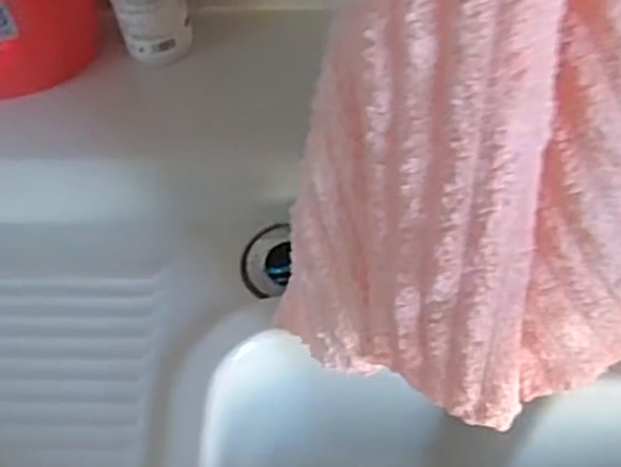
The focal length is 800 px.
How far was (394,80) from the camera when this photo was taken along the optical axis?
268 millimetres

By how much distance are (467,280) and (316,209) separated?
76 millimetres

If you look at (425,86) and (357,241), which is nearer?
(425,86)

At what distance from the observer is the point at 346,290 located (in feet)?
1.286

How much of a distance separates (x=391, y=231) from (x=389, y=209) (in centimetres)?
1.2

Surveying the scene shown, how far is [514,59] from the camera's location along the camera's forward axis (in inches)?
9.44

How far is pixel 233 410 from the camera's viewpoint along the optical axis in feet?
1.580

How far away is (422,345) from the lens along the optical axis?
374 mm

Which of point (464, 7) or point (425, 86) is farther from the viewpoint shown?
point (425, 86)

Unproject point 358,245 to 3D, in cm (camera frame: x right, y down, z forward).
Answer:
(2.1, 0.6, 35.9)

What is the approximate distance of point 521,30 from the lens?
23.3cm

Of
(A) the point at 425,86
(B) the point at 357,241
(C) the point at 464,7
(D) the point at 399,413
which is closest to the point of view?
(C) the point at 464,7

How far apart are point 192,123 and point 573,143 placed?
371 mm

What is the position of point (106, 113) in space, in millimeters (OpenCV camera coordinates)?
(-151, -87, 604)

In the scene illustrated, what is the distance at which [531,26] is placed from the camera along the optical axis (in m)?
0.233

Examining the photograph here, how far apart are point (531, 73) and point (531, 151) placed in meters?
0.033

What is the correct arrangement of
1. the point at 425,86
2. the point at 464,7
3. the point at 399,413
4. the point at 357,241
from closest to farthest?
the point at 464,7 → the point at 425,86 → the point at 357,241 → the point at 399,413

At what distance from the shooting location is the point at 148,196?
0.615 metres

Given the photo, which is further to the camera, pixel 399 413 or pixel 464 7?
pixel 399 413

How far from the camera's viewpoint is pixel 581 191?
29.4 centimetres

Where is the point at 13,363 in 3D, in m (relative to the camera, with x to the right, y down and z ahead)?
(-0.208, 0.091, 0.555)

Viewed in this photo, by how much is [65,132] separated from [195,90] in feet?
0.335
